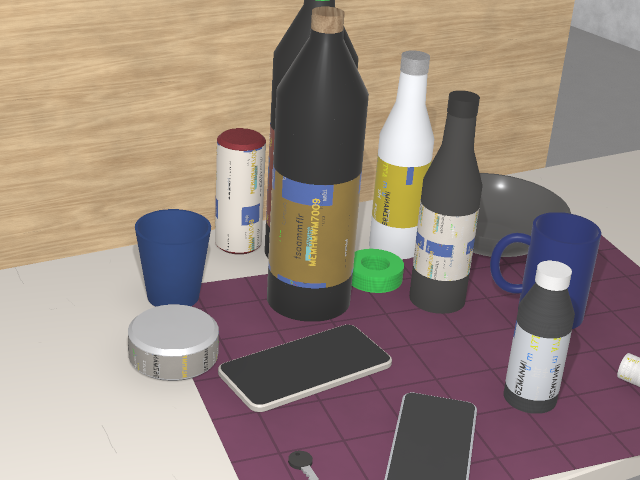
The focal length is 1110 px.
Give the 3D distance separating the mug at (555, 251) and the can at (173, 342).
38.7 centimetres.
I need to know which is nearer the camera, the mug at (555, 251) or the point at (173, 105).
The mug at (555, 251).
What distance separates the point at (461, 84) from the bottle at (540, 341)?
77.1 centimetres.
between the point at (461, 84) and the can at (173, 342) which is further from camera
The point at (461, 84).
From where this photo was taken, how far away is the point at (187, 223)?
115.3 centimetres.
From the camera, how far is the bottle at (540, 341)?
98.5 centimetres.
